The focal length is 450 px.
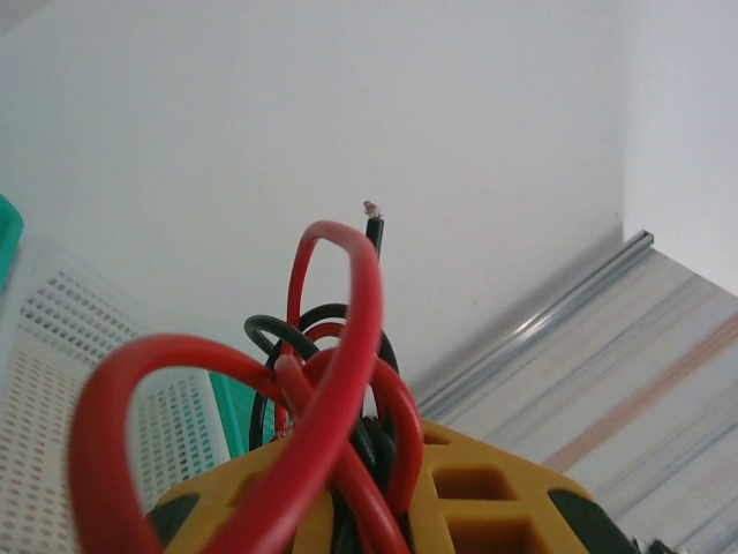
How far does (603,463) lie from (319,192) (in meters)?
0.70

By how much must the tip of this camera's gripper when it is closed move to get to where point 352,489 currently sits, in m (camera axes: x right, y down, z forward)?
(-0.002, -0.005, -0.034)

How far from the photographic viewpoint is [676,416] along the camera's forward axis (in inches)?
31.76

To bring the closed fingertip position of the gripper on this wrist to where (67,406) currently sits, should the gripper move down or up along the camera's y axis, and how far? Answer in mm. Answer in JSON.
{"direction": "down", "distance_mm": 109}

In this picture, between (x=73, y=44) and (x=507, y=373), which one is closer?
(x=73, y=44)

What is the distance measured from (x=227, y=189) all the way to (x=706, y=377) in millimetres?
902

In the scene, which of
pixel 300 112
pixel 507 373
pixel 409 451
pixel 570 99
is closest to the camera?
pixel 409 451

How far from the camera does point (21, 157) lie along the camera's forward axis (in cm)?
50.6

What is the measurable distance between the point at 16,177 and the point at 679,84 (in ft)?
3.74

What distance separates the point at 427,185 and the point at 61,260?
53.5cm

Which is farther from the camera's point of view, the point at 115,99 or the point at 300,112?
the point at 300,112

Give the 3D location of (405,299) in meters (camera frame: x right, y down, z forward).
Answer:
(0.080, 0.050, 0.887)

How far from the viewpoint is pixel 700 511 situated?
71.6 centimetres

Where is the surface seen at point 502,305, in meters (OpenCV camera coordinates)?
(0.321, 0.073, 1.048)

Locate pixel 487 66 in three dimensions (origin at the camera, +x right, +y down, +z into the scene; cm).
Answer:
(19.1, -32.3, 69.6)

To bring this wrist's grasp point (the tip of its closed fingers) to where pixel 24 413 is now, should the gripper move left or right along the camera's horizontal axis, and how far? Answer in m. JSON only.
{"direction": "left", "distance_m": 0.327}

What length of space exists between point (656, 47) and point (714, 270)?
926mm

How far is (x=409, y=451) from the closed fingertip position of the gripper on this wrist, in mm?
28

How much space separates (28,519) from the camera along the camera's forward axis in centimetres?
36.7

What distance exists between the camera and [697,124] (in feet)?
3.23

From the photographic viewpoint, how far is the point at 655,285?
96.4 cm

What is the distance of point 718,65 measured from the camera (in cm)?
91.3

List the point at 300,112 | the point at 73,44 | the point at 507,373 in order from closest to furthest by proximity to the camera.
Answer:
the point at 73,44
the point at 300,112
the point at 507,373

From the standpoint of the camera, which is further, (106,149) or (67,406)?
(106,149)

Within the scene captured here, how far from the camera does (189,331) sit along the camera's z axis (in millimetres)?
712

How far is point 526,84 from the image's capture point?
2.441ft

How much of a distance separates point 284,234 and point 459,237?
1.149 feet
